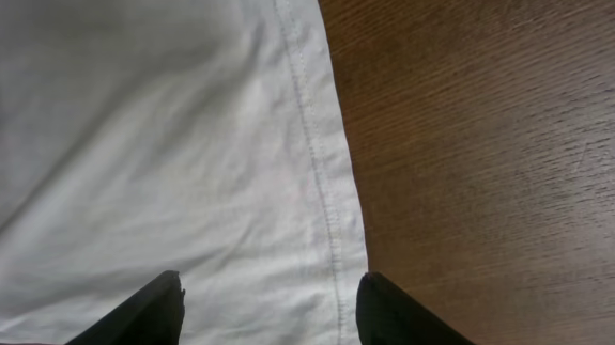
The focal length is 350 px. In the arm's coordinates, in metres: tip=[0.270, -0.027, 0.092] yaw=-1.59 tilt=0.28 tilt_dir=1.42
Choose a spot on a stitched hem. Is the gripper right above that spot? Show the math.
Stitched hem: pixel (326, 205)
Spot straight below the gripper: (324, 155)
Error right in the picture ≈ 0.004 m
Error up in the picture ≈ -0.030 m
Picture right, in the arm's axes = (cos(yaw), sin(yaw)) = (cos(-1.59), sin(-1.59)) = (-0.019, -1.000)
Picture up, in the arm's axes = (-sin(yaw), cos(yaw)) = (1.000, -0.019)
Move = error right × picture right + error up × picture up = 0.004 × (-0.019, -1.000) + (-0.030) × (1.000, -0.019) = (-0.030, -0.003) m
Goal = tip + move = (0.270, -0.027) + (-0.030, -0.003) = (0.240, -0.030) m
Length of the move = √((-0.030)² + (-0.003)²) = 0.030 m
Lined up (within 0.02 m)? 0.030 ≥ 0.02, so no
